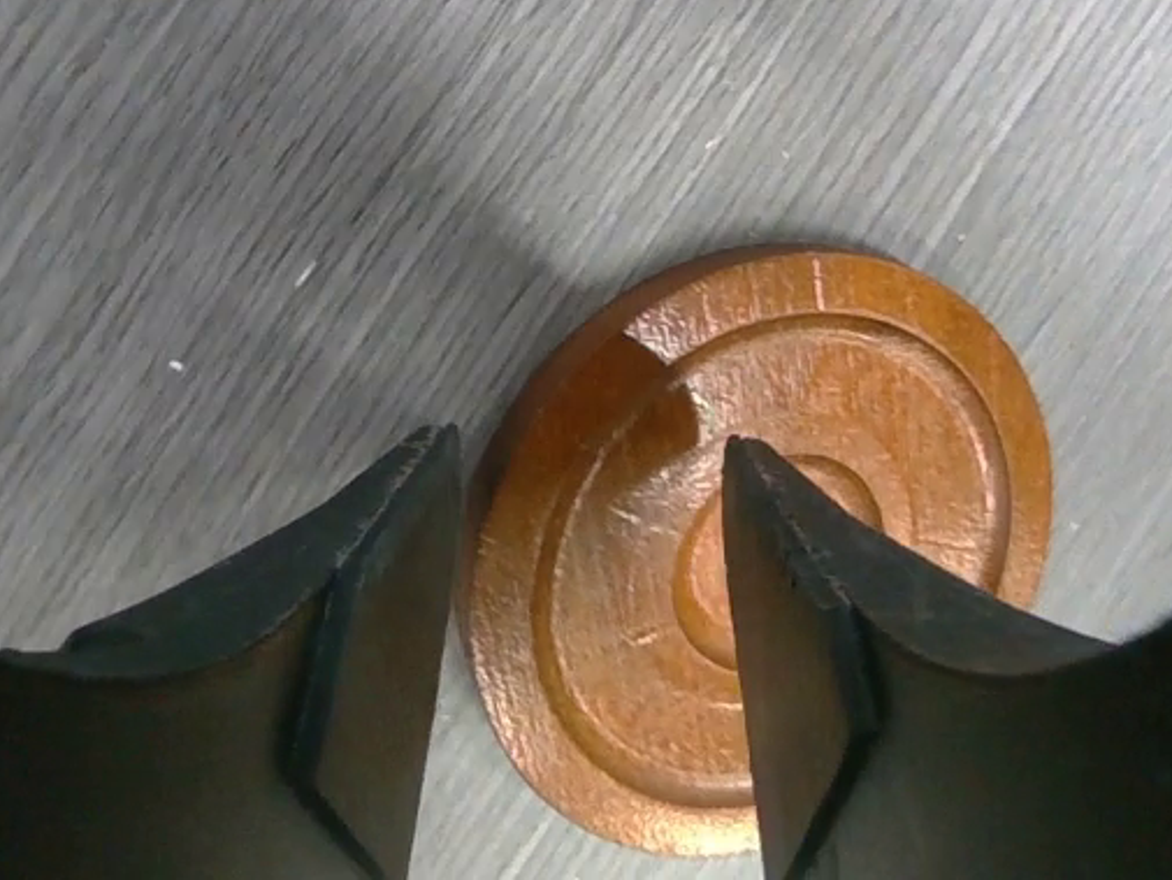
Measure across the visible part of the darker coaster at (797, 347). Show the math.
Actual size ≈ 10.7 cm
Opposite edges: (499, 738), (977, 311)
Size in pixels = √((977 - 499)² + (738 - 311)²) = 641 px
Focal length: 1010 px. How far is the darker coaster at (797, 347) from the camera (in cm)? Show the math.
Depth = focal length × actual size / size in pixels = 1010 × 10.7 / 641 = 16.9 cm
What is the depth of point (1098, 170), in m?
0.185
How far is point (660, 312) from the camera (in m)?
0.155
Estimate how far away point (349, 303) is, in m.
0.146
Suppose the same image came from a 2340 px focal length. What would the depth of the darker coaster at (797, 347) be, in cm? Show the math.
Depth = focal length × actual size / size in pixels = 2340 × 10.7 / 641 = 39.1 cm
